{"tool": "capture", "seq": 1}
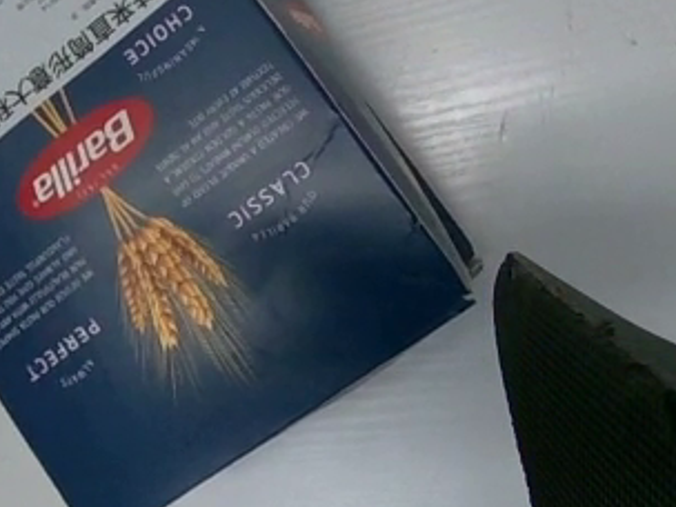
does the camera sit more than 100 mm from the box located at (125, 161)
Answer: Yes
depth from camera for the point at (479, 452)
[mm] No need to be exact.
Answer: 316
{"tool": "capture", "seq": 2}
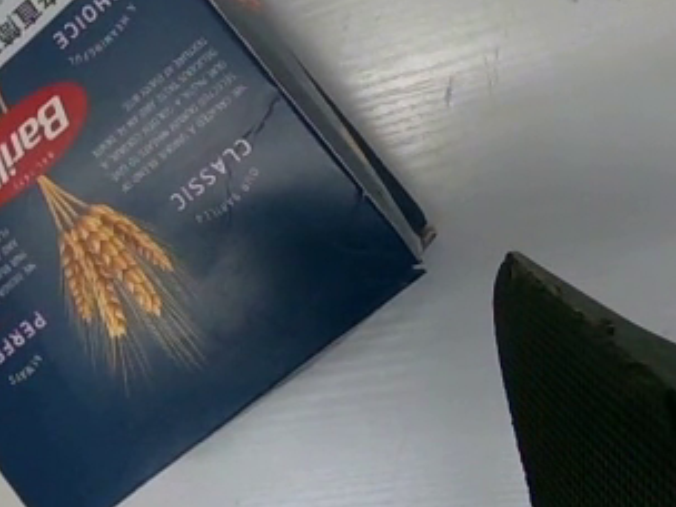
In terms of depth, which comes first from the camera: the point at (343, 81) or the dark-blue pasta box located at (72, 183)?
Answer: dark-blue pasta box located at (72, 183)
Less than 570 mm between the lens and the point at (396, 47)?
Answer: Yes
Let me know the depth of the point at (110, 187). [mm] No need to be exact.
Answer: 237
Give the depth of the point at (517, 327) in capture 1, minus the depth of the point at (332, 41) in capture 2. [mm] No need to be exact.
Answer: -161
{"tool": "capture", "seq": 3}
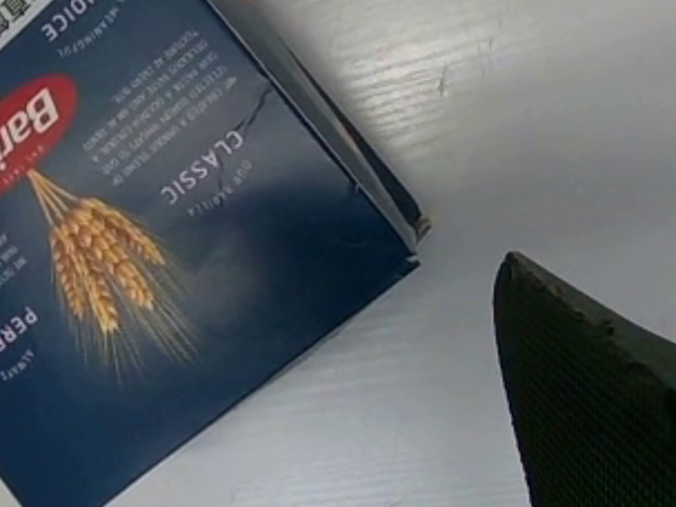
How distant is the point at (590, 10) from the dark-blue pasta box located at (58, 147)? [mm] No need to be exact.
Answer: 172
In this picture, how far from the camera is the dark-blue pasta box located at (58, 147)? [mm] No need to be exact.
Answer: 234
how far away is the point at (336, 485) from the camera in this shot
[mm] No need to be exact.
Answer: 320
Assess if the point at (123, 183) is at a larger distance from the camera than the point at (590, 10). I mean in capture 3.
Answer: No
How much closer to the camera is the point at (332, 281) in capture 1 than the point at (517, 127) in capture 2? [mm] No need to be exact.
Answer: 51
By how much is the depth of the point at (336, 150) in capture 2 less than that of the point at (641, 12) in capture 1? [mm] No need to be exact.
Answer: 55
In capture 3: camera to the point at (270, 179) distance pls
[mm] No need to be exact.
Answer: 229
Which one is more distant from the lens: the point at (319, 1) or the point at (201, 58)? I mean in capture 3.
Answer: point at (319, 1)
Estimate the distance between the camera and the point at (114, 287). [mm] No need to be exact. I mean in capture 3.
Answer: 238
